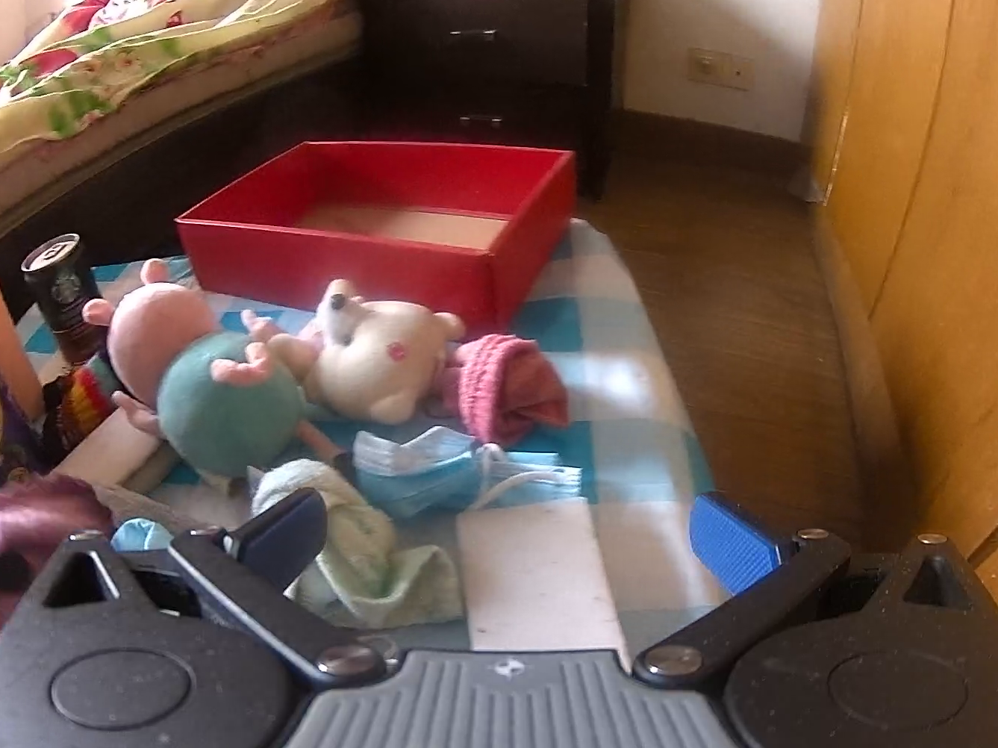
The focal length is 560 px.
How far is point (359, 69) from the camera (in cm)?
102.8
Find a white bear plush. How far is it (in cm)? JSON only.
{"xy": [378, 357], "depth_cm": 27.6}
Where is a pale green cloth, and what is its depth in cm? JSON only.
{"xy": [356, 535], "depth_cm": 20.2}
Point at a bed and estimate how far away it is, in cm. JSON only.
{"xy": [131, 48], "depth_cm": 57.0}
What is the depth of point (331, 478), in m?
0.216
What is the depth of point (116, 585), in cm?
6.2
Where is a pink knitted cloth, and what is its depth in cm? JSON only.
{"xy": [505, 386], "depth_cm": 26.4}
